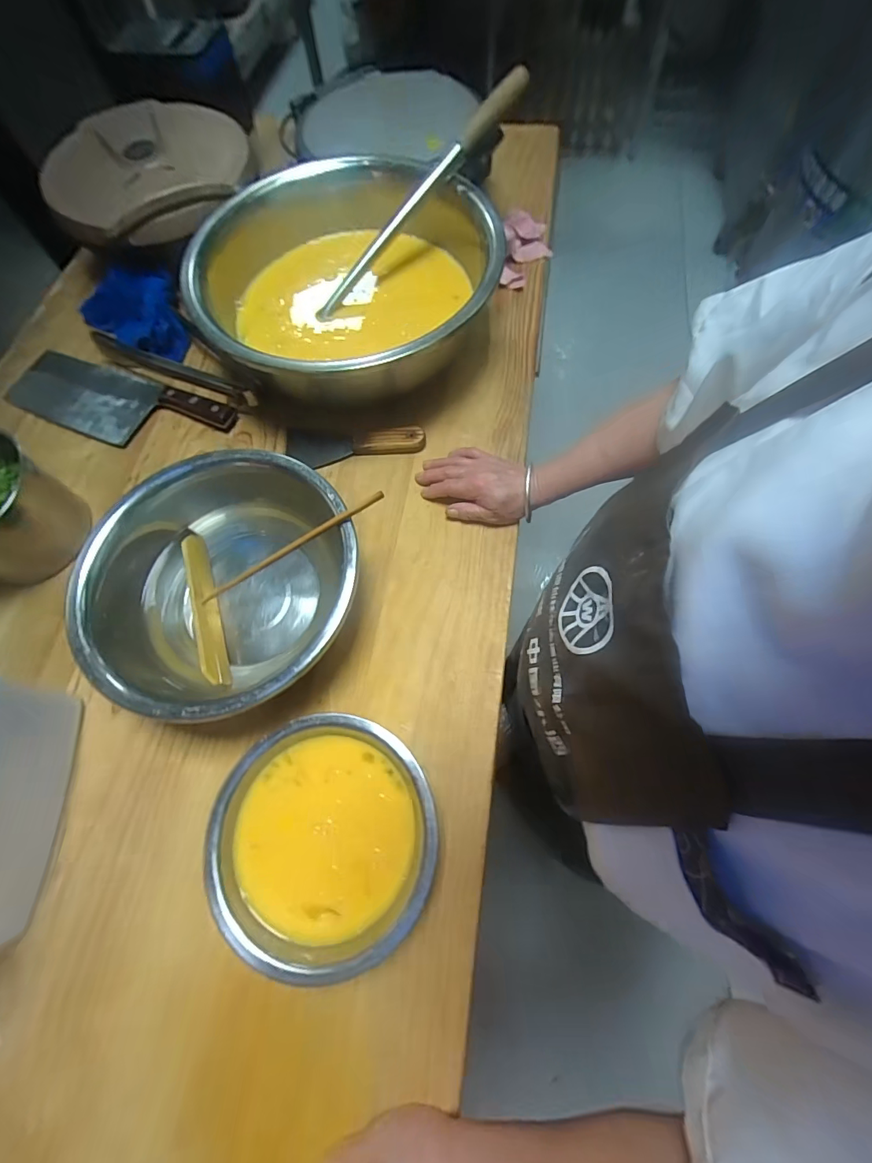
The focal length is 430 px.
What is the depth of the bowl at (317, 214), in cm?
57.6
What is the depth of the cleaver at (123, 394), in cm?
59.9
